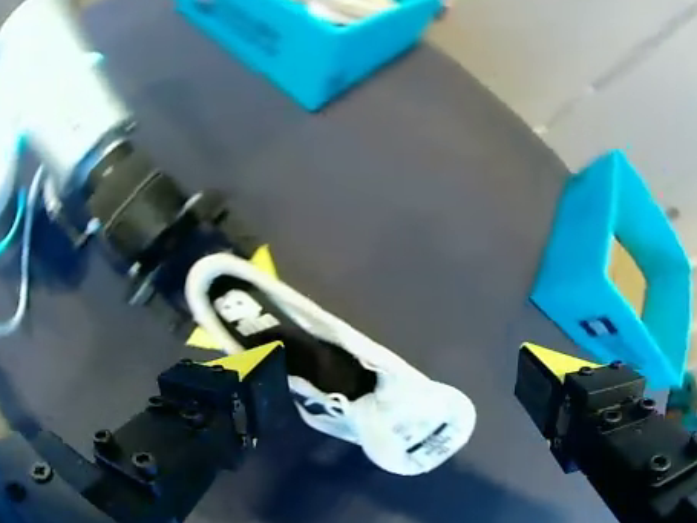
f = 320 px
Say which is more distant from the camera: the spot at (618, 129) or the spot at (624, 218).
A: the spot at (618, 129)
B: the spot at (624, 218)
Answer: A: the spot at (618, 129)
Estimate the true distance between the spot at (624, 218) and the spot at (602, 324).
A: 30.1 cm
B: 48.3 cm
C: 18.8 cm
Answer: A: 30.1 cm
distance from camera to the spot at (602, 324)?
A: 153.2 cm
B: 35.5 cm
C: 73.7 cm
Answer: B: 35.5 cm
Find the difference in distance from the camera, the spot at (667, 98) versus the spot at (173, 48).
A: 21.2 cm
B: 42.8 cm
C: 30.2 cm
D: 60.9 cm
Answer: B: 42.8 cm
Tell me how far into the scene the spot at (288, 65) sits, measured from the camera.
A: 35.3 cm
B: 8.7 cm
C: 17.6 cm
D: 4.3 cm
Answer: A: 35.3 cm
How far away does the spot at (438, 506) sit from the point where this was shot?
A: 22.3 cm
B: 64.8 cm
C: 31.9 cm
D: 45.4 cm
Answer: C: 31.9 cm
